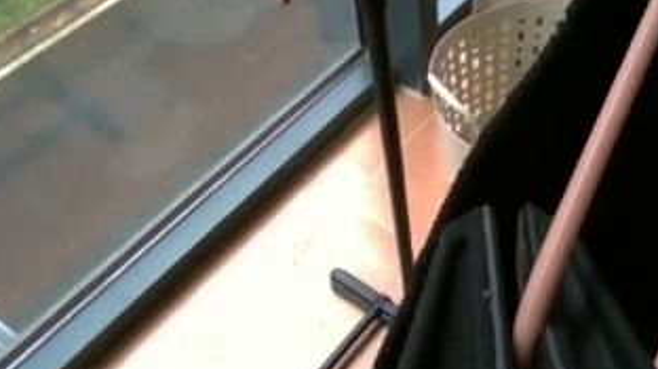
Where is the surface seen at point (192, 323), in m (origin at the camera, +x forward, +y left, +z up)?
(1.449, 0.272, -0.285)

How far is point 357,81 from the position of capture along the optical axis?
1735mm

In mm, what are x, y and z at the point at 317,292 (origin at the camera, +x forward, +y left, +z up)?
(1449, 22, -224)

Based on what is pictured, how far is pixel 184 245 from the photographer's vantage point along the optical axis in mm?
1487

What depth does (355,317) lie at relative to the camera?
138.6cm

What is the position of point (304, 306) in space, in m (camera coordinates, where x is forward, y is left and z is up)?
(1.430, 0.047, -0.251)

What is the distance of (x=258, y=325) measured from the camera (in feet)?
4.651

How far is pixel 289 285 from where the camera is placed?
1.469 metres

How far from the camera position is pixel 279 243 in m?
1.554

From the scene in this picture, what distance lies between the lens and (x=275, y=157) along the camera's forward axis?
63.37 inches

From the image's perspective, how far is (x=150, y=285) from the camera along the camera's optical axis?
1.440 metres

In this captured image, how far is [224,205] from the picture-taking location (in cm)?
153.8
